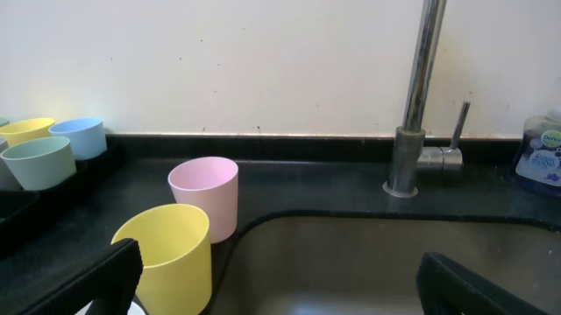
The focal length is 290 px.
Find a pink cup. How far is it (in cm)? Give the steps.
Location: (204, 196)
Edges: (175, 200), (237, 200)
Size in pixels = 237 − 175 = 62 px
True size ≈ 6.8 cm
Distance from the camera = focal length × true size / size in pixels = 290 × 6.8 / 62 = 31.8 cm
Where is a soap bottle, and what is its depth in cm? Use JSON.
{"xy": [539, 157], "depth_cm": 40.7}
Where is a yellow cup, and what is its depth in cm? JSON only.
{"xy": [164, 254], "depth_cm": 26.9}
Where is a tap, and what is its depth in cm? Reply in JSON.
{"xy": [418, 104], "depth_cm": 35.4}
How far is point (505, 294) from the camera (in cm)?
6.7
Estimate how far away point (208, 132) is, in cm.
51.5
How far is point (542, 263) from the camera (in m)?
0.301
